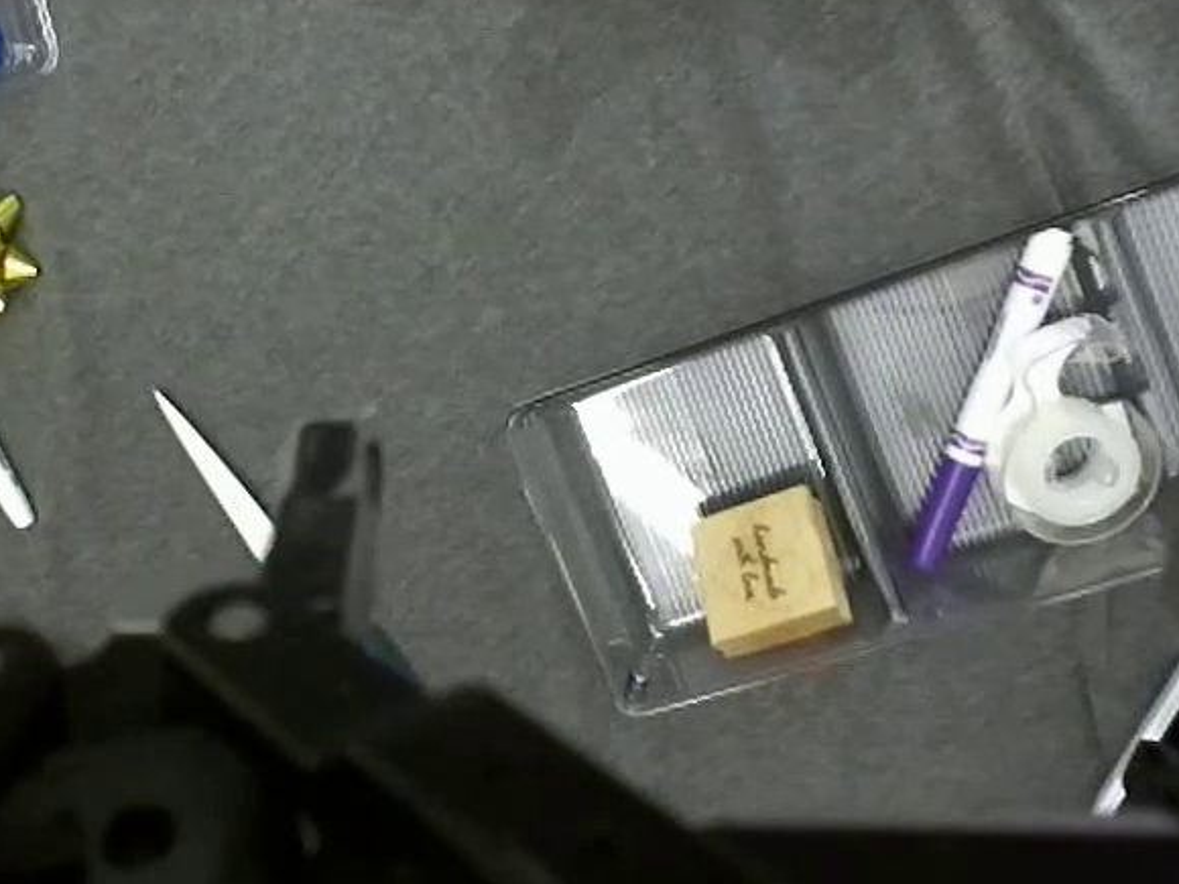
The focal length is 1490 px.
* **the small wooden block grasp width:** 5.5 cm
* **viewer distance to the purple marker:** 56.6 cm
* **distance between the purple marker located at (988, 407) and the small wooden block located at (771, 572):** 10.4 cm
